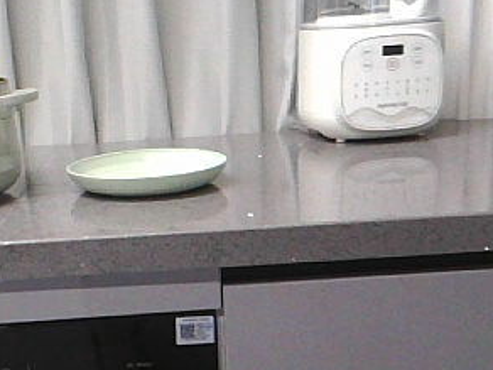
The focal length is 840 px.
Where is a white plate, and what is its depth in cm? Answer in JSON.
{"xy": [140, 163], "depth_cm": 110.0}
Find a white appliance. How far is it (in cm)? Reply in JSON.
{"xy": [368, 73], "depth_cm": 118.7}
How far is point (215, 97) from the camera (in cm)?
141.0
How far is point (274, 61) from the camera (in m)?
1.392
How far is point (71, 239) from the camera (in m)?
0.809
